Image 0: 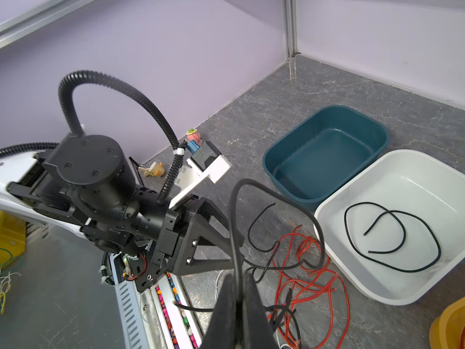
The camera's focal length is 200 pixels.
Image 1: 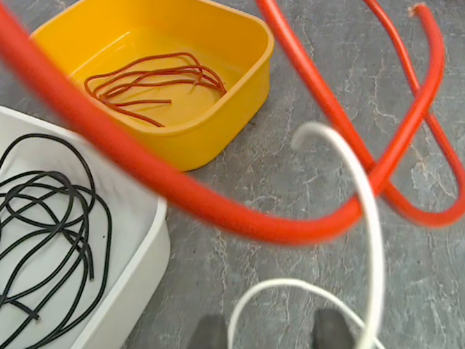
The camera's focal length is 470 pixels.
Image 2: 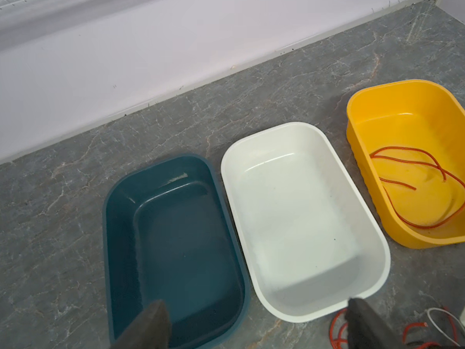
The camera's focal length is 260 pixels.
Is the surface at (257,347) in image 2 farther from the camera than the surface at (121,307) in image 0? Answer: Nope
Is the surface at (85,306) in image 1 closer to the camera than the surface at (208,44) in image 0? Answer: Yep
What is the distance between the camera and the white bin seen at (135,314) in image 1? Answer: 0.341 meters
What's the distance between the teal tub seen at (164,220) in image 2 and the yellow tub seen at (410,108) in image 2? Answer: 0.454 meters
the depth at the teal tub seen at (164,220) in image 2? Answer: 0.429 meters
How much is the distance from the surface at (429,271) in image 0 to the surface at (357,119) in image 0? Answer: 0.296 meters
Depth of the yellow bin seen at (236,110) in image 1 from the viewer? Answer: 0.412 meters
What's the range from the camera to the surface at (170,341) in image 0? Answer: 0.377 meters
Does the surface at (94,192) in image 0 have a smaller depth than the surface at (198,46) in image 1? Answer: Yep
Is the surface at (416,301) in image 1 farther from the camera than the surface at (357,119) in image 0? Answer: Nope
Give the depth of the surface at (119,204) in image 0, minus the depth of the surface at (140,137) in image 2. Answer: -0.295 meters
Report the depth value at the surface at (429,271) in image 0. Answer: 0.305 meters
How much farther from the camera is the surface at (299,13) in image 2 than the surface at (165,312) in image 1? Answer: 0.207 meters
